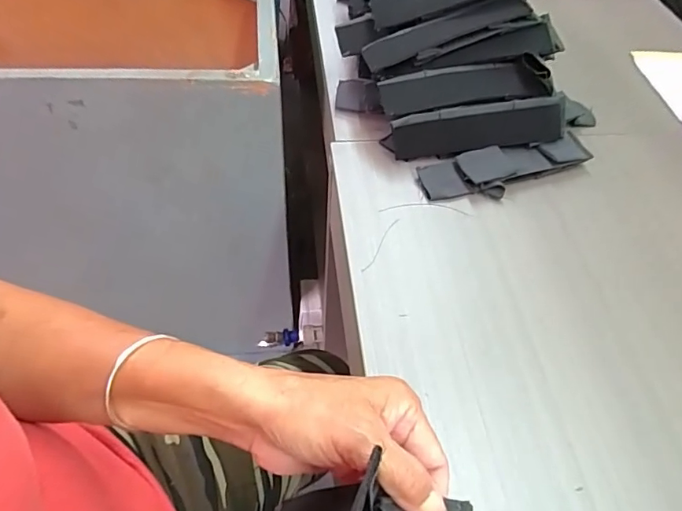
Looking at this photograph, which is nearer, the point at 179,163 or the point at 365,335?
the point at 365,335

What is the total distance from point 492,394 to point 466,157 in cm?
25.5

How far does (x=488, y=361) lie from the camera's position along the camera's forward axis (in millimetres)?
394

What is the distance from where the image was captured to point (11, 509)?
195 millimetres

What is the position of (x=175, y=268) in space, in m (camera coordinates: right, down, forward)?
(-0.266, 0.021, 0.795)

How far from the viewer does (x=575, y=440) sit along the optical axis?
35.8cm

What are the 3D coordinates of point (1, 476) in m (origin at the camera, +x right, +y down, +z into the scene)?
(-0.135, 0.088, 0.198)

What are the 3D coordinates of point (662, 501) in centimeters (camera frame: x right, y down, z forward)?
(22.5, 17.2, 33.5)

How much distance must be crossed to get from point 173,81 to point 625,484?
2.042ft

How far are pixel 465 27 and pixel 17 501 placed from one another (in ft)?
1.76

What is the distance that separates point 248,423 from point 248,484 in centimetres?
22.0

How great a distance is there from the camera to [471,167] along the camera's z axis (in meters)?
0.51

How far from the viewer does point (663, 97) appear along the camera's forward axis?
630mm

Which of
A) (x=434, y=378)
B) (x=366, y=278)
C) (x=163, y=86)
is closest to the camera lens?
(x=434, y=378)

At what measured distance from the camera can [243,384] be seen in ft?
0.82

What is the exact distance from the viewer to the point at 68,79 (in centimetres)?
60.2

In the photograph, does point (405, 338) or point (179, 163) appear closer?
point (405, 338)

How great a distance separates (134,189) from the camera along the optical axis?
0.72 meters

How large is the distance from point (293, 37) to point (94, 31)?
636 millimetres

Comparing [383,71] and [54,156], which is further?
[54,156]

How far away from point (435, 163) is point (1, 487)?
1.481 feet

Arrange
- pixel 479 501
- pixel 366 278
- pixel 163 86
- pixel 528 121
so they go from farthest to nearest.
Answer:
pixel 163 86, pixel 528 121, pixel 366 278, pixel 479 501

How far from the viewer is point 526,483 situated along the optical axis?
1.108 feet
